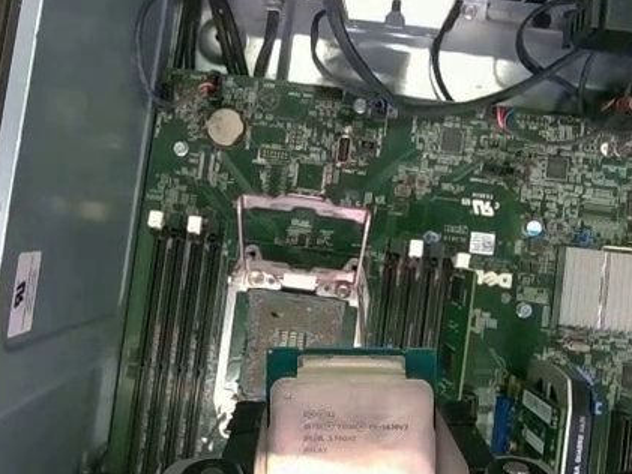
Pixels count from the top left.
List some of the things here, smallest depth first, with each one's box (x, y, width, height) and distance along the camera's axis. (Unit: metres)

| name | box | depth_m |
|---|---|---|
| metal CPU socket | [239, 290, 117, 109] | 0.316 |
| black cable | [429, 0, 33, 102] | 0.330 |

